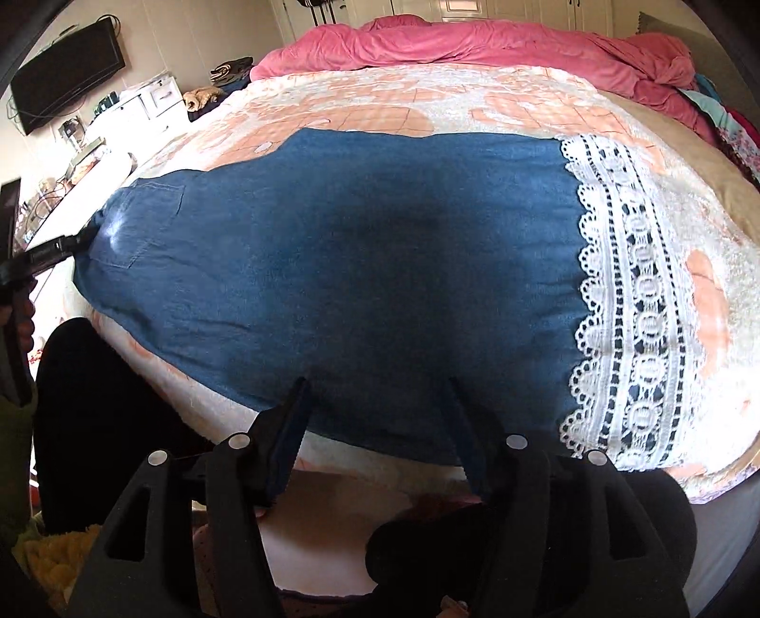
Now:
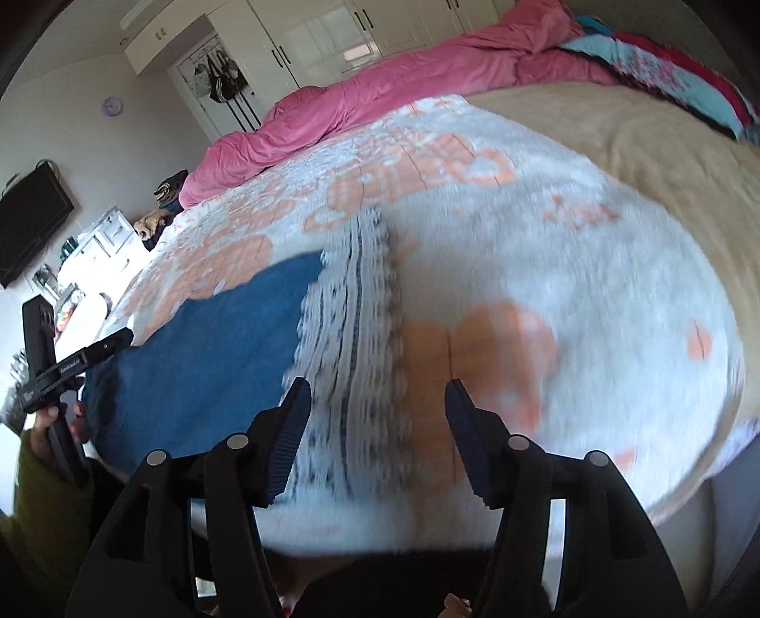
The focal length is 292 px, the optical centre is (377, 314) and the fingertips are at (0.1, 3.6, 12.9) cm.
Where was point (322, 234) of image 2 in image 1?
[504, 129]
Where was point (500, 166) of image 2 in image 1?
[655, 158]
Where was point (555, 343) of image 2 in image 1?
[726, 300]
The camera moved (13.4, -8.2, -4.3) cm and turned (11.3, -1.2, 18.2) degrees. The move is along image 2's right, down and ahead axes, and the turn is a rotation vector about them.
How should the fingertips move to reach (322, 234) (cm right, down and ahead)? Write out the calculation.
In image 1: (504, 129)
Lens distortion: too large to triangulate
Depth ≈ 30.3 cm
Right of the camera ≈ -5.9 cm
Down from the camera ≈ -8.5 cm
From the fingertips = (right, down, depth) - fingertips = (-5.9, -8.5, 30.3) - (0.1, 3.6, 12.9) = (-6.0, -12.1, 17.4) cm
Between the fingers? no
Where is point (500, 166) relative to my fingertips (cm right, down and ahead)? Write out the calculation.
In image 1: (655, 158)
Lens distortion: too large to triangulate
Depth ≈ 25.4 cm
Right of the camera ≈ 12.7 cm
Down from the camera ≈ -15.2 cm
From the fingertips = (right, down, depth) - fingertips = (12.7, -15.2, 25.4) - (0.1, 3.6, 12.9) = (12.6, -18.8, 12.5) cm
Between the fingers? no
